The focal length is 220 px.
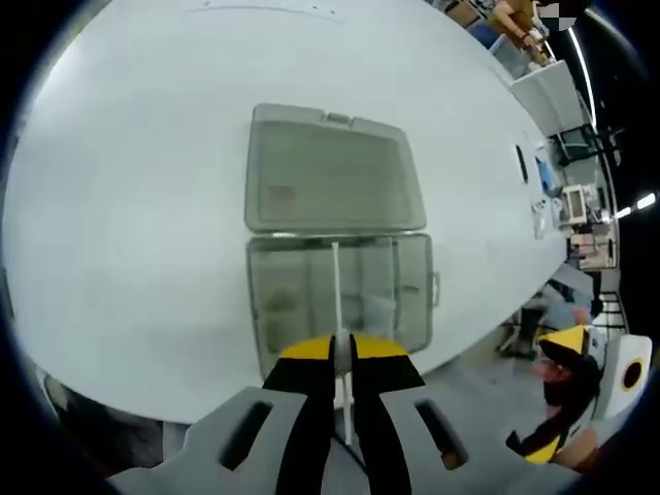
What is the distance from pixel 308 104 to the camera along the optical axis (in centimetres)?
20.4

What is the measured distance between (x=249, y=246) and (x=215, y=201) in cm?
6.6

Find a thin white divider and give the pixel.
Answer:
(337, 284)

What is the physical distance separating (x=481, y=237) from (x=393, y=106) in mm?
249

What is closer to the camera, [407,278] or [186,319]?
[186,319]

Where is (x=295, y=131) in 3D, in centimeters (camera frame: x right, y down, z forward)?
(-4.0, -9.9, 17.8)

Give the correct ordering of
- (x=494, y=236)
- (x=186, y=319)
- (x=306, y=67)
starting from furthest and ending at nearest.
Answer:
(x=494, y=236) > (x=306, y=67) > (x=186, y=319)

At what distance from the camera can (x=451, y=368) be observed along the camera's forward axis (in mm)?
273

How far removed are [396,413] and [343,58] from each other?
13.94 inches

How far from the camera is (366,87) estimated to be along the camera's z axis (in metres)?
0.237

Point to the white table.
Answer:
(134, 206)

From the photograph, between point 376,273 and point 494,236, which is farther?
point 494,236

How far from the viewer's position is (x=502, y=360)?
163.9 centimetres

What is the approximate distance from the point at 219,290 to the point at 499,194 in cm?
49.4

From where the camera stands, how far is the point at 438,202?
0.271m

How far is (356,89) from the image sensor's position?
231 mm

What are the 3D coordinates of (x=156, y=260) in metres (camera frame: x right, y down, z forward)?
(-0.161, 0.017, 0.142)

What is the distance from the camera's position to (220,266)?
16.7cm

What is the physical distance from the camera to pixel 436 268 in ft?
0.864
